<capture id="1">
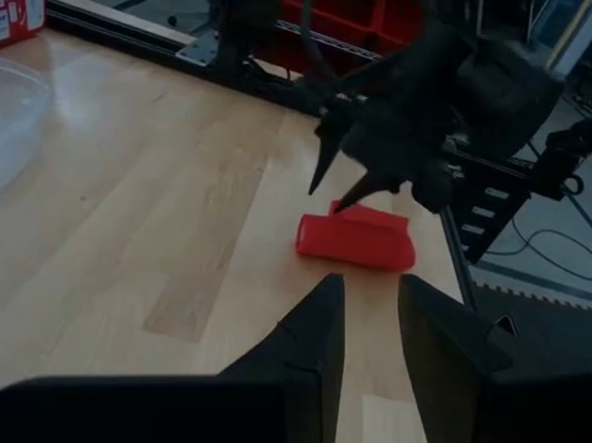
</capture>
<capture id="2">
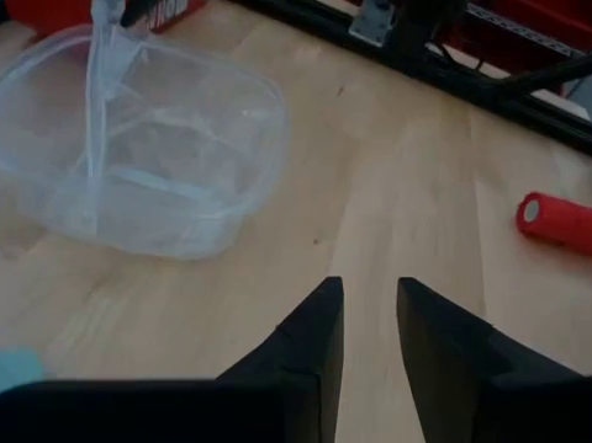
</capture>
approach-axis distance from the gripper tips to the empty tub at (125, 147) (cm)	21
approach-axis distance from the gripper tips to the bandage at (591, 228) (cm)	26
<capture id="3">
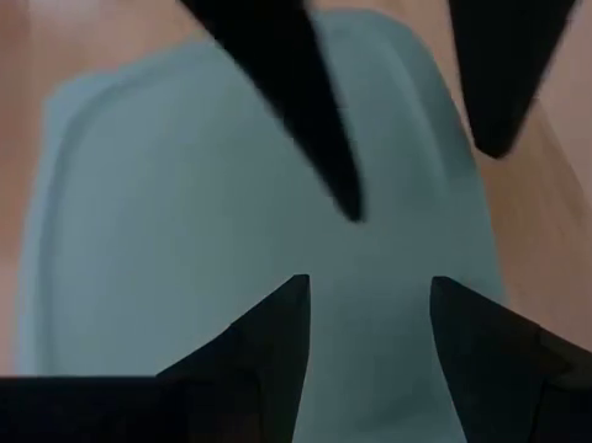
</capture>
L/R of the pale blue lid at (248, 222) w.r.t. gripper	left
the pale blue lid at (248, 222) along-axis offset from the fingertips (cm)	10
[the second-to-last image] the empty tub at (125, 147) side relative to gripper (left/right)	left
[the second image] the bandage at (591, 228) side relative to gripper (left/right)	right
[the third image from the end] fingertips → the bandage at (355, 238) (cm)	30
